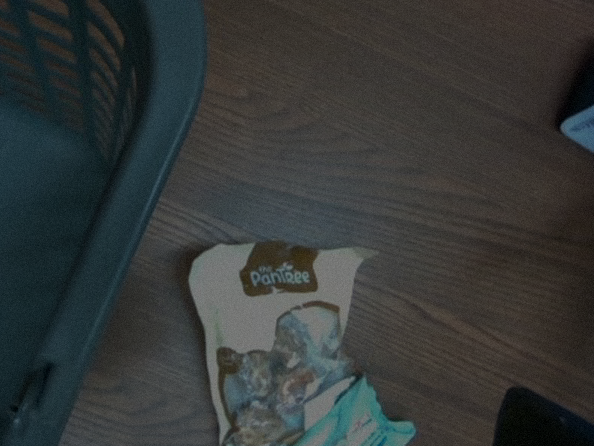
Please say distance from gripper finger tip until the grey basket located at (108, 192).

From the end effector fingertips to the grey basket located at (108, 192) it is 9 centimetres.

